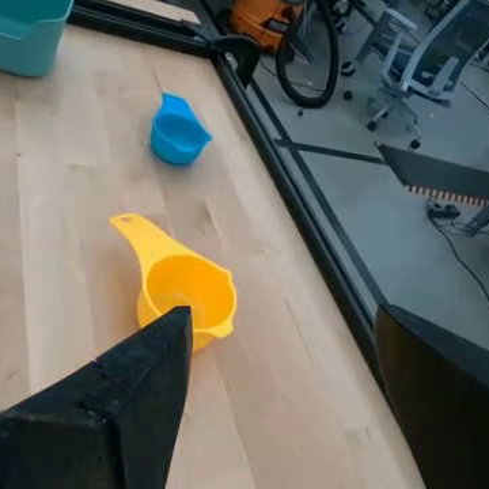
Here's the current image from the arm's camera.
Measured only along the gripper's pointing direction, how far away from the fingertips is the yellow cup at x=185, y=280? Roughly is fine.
about 23 centimetres

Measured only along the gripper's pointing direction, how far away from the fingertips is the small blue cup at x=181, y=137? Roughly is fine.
about 43 centimetres

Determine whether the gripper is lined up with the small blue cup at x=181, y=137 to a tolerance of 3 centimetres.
no

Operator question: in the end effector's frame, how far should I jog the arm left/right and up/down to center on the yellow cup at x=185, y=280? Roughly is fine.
5 centimetres to the left, 10 centimetres down

